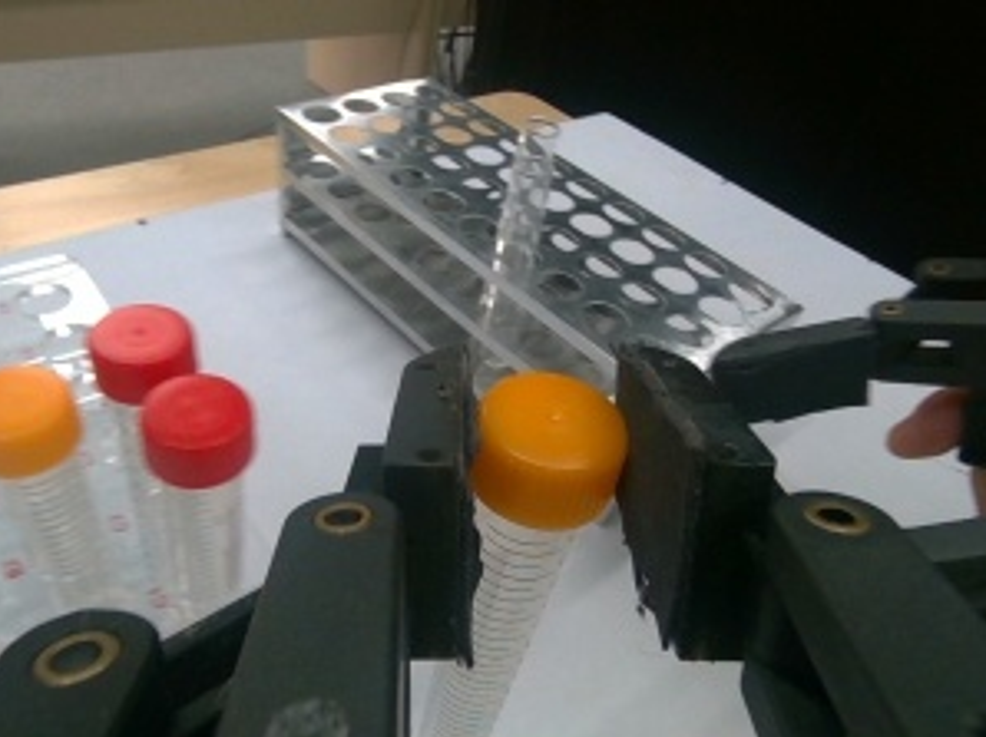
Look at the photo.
Query: how wide would u say the red cap @ column 200, row 418 is
Round it.
Result: Close to 2 cm.
Query: Pick the farther one: the red cap @ column 200, row 418 or the orange-capped graduated tube @ column 550, row 454.
Result: That would be the red cap.
Query: For the log: distance between the perforated metal rack @ column 398, row 156 and the orange-capped graduated tube @ column 550, row 454? Round it.
Result: It's about 27 cm.
